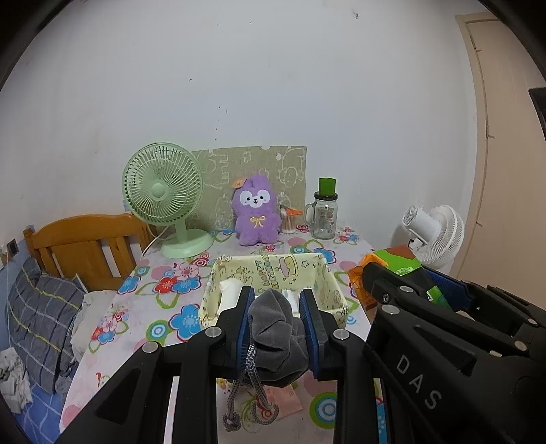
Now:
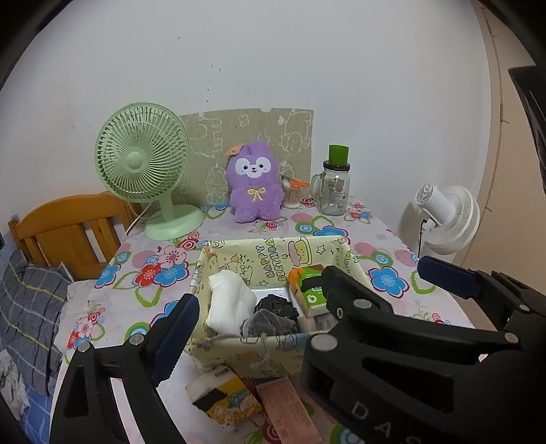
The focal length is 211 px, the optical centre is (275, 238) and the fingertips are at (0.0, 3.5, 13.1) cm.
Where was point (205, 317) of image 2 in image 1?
[216, 310]
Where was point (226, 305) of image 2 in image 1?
[232, 302]
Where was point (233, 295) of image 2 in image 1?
[238, 295]
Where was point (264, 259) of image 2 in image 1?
[261, 270]
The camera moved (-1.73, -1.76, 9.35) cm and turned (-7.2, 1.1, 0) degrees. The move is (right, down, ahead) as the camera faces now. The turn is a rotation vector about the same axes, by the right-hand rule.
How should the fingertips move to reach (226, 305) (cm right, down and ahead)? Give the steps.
Match in image 1: (232, 302)
Lens distortion: small
With the camera's turn undone = (232, 302) rotated by (7.2, -1.1, 0) degrees = (229, 274)
Shift in y = 274 - 305 = -31 px
Pixels from centre = 274 - 238 = 36 px
Depth = (focal length · move down - pixels from centre · move ahead) / shift = (211 · (-1.76) - 36 · 9.35) / (-31) = (-371.36 - 336.6) / (-31) = -707.96 / (-31) = 22.8 cm
Right of the camera ≈ -5.6 cm
Down from the camera ≈ 7.7 cm
From the fingertips = (right, down, depth) - fingertips = (-5.6, 7.7, 22.8) - (0.0, 3.5, 13.1) = (-5.6, 4.2, 9.7) cm
Between the fingers? no
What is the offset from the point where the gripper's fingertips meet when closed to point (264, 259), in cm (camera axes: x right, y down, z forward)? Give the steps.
Match in image 1: (261, 270)
Lens distortion: too large to triangulate
Depth by eye ≈ 29.0 cm
Right of the camera = (x - centre x) · depth / focal length = (264 - 275) · 29.0 / 211 = -1.5 cm
Down from the camera = (y - centre y) · depth / focal length = (259 - 238) · 29.0 / 211 = 2.9 cm
From the fingertips = (right, down, depth) - fingertips = (-1.5, 2.9, 29.0) - (0.0, 3.5, 13.1) = (-1.5, -0.6, 15.9) cm
Between the fingers? no
